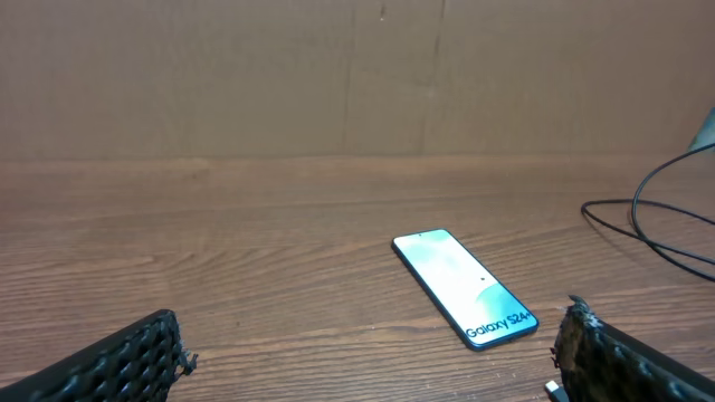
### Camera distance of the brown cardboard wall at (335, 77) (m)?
around 0.578 m

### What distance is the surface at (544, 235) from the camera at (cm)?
around 46.6 cm

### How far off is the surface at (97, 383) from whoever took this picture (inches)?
around 2.3 in

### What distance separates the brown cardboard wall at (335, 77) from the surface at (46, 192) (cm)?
around 42.3 cm

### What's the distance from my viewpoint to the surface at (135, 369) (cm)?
around 6.8 cm

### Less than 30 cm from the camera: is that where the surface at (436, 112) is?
no

